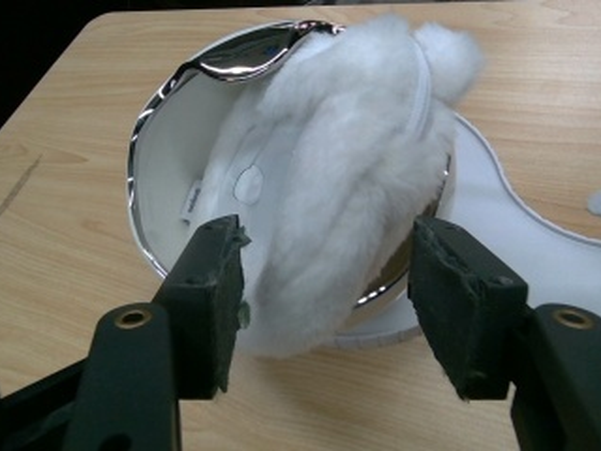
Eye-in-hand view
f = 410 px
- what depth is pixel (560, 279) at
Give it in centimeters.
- roughly 18.8 centimeters
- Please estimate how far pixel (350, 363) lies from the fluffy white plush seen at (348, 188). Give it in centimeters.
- roughly 13.0 centimeters
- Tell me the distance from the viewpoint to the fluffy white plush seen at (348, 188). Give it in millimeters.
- roughly 100 millimeters
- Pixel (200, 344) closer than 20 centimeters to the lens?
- yes
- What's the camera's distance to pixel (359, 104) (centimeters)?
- roughly 10.6 centimeters
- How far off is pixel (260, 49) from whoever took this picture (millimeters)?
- roughly 155 millimeters
